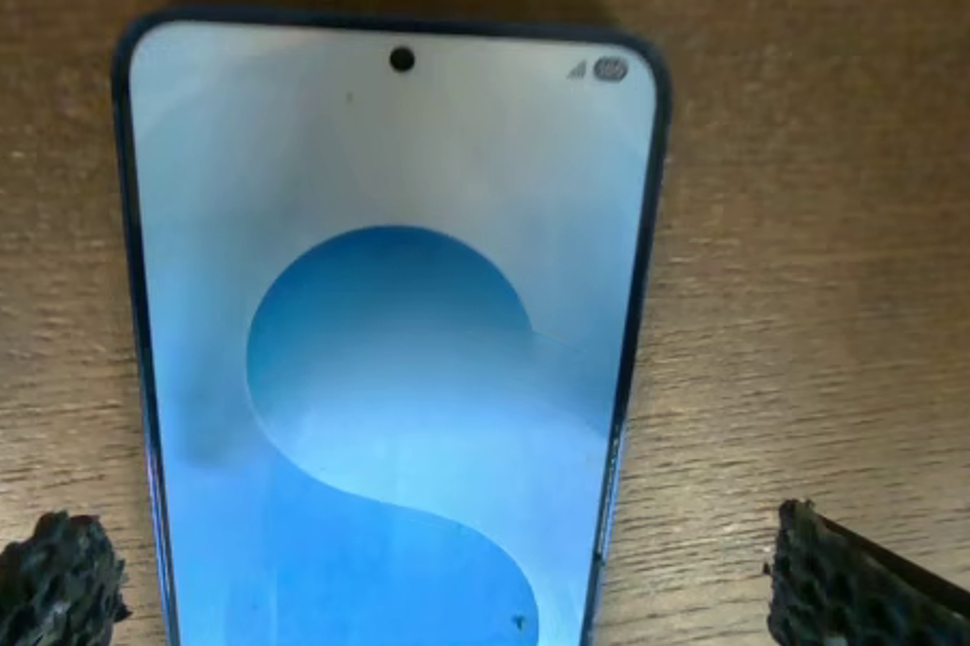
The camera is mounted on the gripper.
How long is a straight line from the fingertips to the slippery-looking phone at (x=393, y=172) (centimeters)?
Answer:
Approx. 5.5 cm
